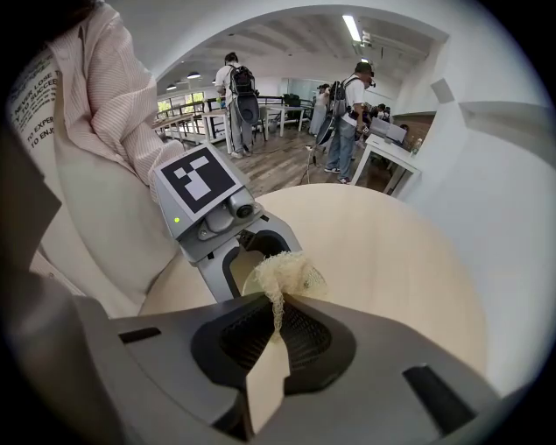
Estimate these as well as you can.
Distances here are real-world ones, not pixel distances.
the point at (372, 165) ↔ the point at (279, 329) distance ... 3620 millimetres
the point at (331, 124) ↔ the point at (402, 241) distance ... 1894 millimetres
depth at the point at (402, 241) ... 296 millimetres
